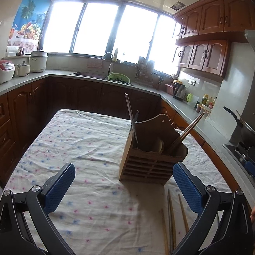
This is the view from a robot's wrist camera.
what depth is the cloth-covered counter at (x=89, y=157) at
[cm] 34.7 centimetres
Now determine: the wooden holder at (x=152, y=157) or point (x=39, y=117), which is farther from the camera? point (x=39, y=117)
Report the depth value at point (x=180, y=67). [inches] 58.2 inches
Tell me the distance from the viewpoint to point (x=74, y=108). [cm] 140.8 centimetres
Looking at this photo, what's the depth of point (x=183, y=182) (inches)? 3.4 inches
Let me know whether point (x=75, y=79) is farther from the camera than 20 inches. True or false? true
